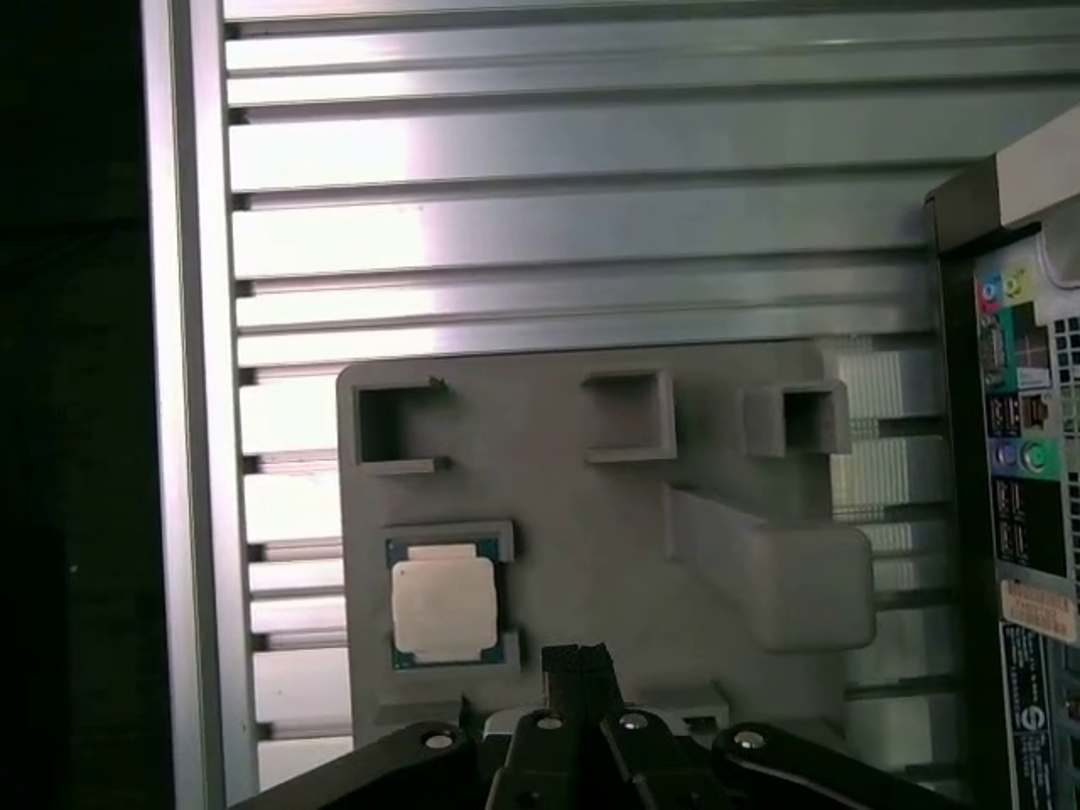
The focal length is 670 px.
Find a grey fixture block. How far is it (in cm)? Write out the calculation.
Position in the image: (797, 577)
Edge pixels: (754, 634), (778, 524)
Size in pixels = √((778 − 754)² + (634 − 524)²) = 113 px
True size ≈ 2.8 cm
Depth = focal length × true size / size in pixels = 670 × 2.8 / 113 = 16.6 cm
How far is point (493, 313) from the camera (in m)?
0.305
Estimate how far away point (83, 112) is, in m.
1.111
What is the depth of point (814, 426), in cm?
27.9
